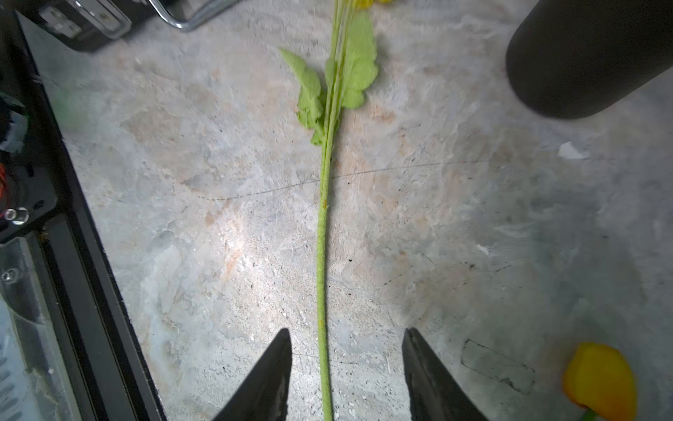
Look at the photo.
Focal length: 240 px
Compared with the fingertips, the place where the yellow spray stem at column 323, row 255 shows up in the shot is higher.
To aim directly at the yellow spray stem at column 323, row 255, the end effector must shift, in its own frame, down.
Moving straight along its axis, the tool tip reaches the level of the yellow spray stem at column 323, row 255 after 9.7 cm.
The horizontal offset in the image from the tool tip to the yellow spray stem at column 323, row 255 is 1.7 cm to the left.
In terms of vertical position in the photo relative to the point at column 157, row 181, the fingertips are further down.
